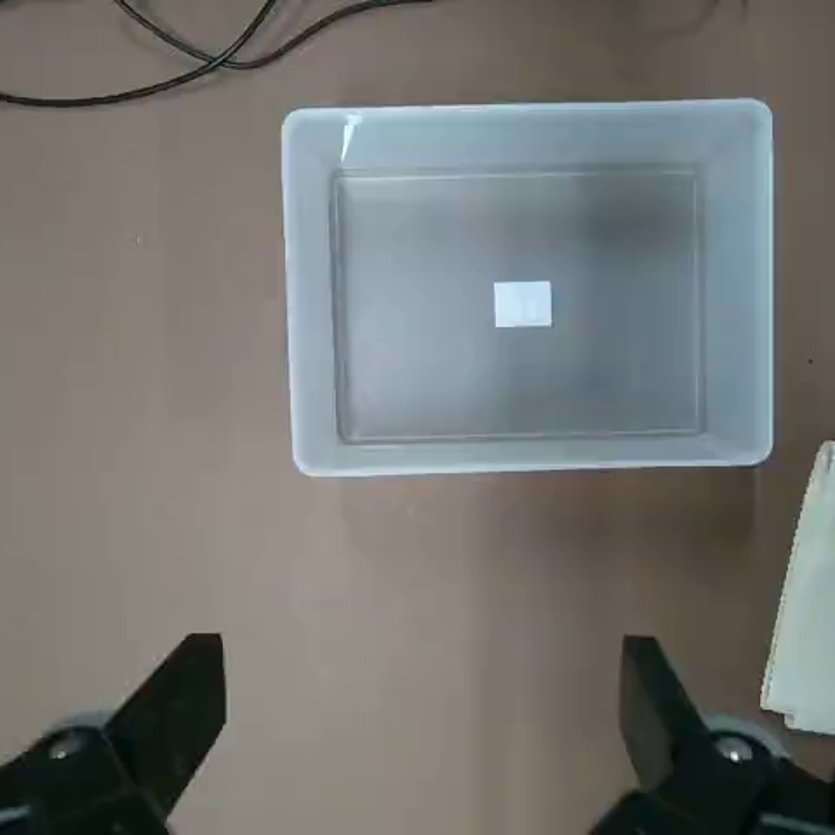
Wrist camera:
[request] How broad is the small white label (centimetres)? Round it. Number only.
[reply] 5
